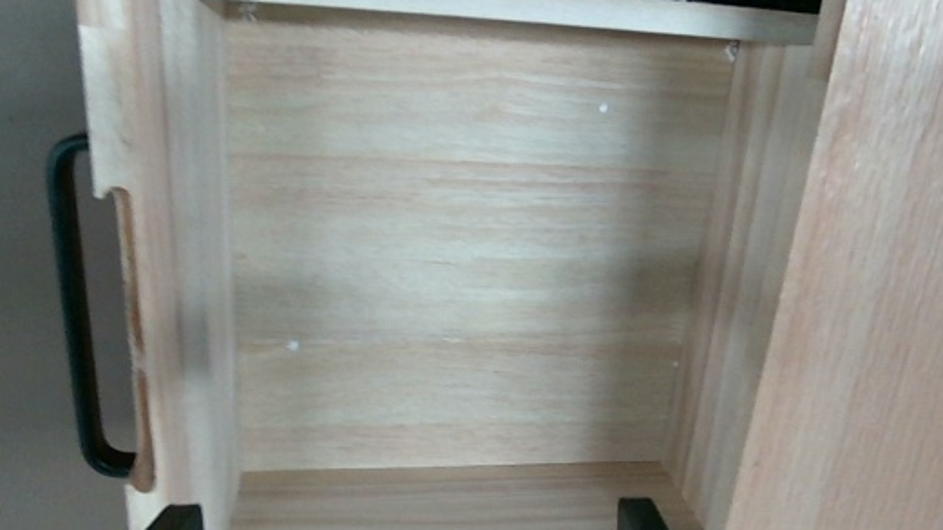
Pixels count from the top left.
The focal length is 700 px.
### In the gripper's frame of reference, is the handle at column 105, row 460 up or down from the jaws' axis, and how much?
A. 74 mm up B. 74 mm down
B. 74 mm down

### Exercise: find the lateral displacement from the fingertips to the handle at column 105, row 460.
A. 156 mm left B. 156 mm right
A. 156 mm left

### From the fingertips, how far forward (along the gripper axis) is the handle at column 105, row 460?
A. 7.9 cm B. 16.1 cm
B. 16.1 cm

